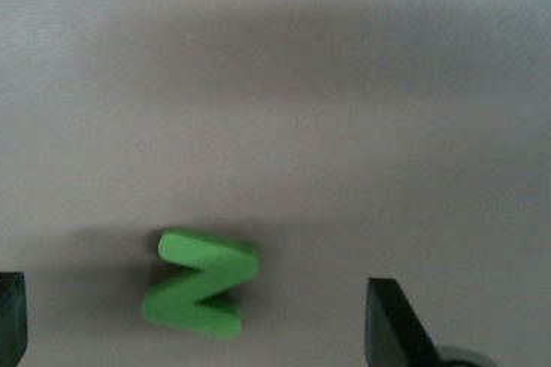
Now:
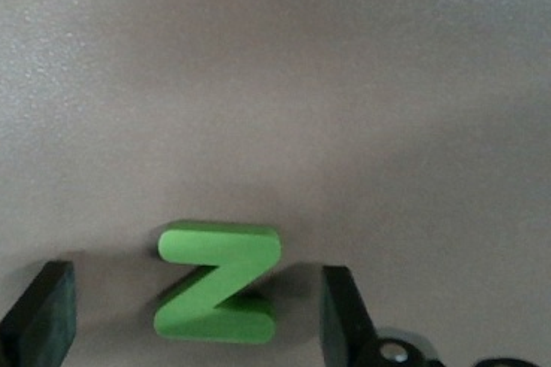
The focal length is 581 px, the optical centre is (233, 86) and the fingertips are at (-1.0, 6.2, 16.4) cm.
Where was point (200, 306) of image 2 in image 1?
[183, 300]
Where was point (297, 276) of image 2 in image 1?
[267, 285]
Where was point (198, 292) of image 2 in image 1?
[182, 289]
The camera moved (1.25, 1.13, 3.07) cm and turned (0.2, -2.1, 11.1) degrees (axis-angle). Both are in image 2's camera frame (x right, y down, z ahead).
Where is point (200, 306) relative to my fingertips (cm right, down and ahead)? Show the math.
Match in image 1: (183, 300)
Lens distortion: small
Without the rotation = (183, 300) rotated by (-0.2, 2.1, -11.1) degrees = (247, 306)
Parallax in x = 247 - 200 = 47 px
Pixels from centre = 247 - 233 = 14 px
Depth = (focal length * move right - pixels from centre * move ahead) / parallax = (581 * 1.25 - 14 * 3.07) / 47 = (726.25 - 42.98) / 47 = 683.27 / 47 = 14.5 cm
Right of the camera = (x - centre x) * depth / focal length = (200 - 233) * 14.5 / 581 = -0.8 cm
Down from the camera = (y - centre y) * depth / focal length = (306 - 86) * 14.5 / 581 = 5.5 cm
From the fingertips = (right, down, depth) - fingertips = (-0.8, 5.5, 14.5) - (-1.0, 6.2, 16.4) = (0.2, -0.7, -1.9) cm
Between the fingers? yes
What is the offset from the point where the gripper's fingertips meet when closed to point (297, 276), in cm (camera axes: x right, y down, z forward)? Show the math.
Match in image 1: (267, 285)
Lens distortion: small
Without the rotation = (267, 285) rotated by (-0.2, 2.1, -11.1) degrees = (326, 276)
Parallax in x = 326 - 297 = 29 px
Pixels from centre = 326 - 233 = 93 px
Depth = (focal length * move right - pixels from centre * move ahead) / parallax = (581 * 1.25 - 93 * 3.07) / 29 = (726.25 - 285.51) / 29 = 440.74 / 29 = 15.2 cm
Right of the camera = (x - centre x) * depth / focal length = (297 - 233) * 15.2 / 581 = 1.7 cm
Down from the camera = (y - centre y) * depth / focal length = (276 - 86) * 15.2 / 581 = 5.0 cm
From the fingertips = (right, down, depth) - fingertips = (1.7, 5.0, 15.2) - (-1.0, 6.2, 16.4) = (2.7, -1.2, -1.2) cm
Between the fingers? maybe
